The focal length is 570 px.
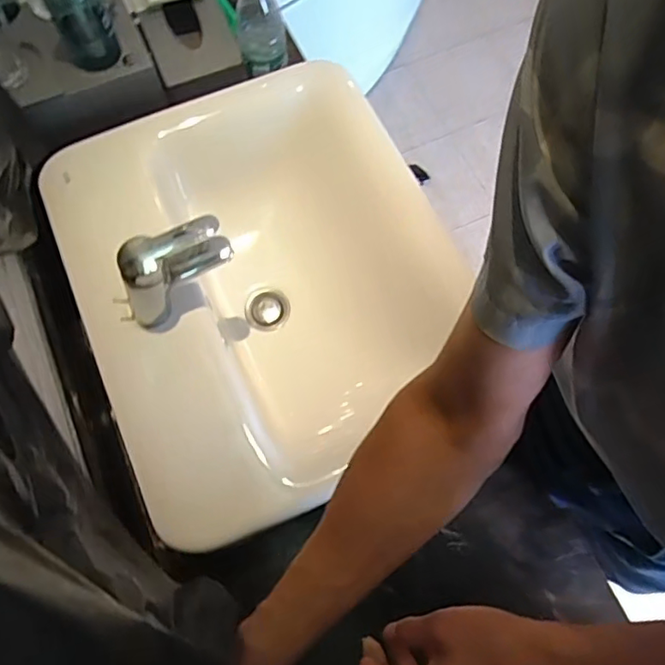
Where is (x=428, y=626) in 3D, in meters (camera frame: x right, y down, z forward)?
(0.069, 0.212, 0.414)

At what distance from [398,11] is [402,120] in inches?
11.42

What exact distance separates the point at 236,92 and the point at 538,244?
0.63 m

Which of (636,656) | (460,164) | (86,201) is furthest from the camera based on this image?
(460,164)

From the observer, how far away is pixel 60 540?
359mm

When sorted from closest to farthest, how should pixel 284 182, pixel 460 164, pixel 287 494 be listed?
pixel 287 494 → pixel 284 182 → pixel 460 164

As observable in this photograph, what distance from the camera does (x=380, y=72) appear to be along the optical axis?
5.724 feet

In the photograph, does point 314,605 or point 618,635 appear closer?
point 618,635

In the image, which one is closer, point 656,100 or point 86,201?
point 656,100

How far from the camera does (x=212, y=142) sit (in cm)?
78.2

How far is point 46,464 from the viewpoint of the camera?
0.39 meters

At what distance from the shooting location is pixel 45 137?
2.416 feet

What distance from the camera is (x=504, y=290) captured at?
30.7 cm

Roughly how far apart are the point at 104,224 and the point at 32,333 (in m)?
0.20

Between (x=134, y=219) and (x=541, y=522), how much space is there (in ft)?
2.14

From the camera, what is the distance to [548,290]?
292mm

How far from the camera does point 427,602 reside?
0.66 metres

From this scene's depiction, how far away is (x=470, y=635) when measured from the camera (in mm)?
395

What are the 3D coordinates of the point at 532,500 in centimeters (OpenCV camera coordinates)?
(24.6, 20.7, 70.2)

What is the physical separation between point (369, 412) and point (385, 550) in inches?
10.78

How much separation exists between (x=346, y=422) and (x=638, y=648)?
0.37 meters

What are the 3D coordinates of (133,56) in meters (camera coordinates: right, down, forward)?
(-0.266, -0.368, 0.765)

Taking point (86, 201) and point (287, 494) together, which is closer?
point (287, 494)
